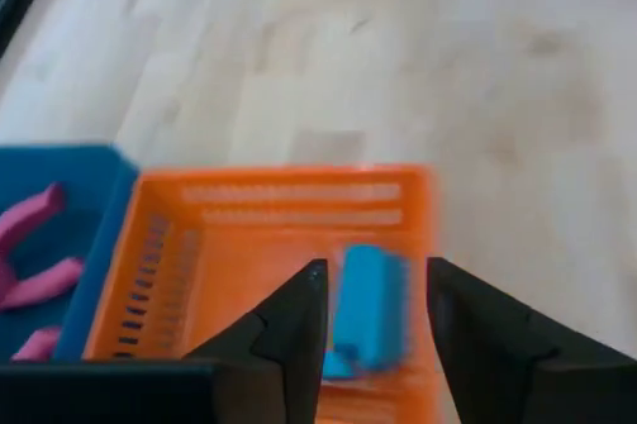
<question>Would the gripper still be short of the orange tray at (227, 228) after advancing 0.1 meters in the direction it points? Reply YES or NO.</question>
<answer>YES</answer>
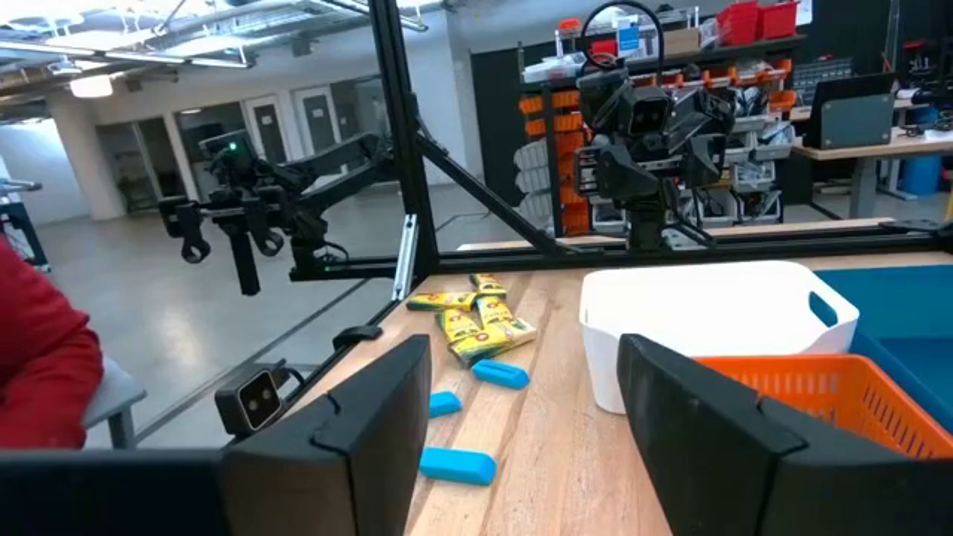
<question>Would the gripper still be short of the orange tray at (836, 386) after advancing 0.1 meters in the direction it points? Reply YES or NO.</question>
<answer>YES</answer>
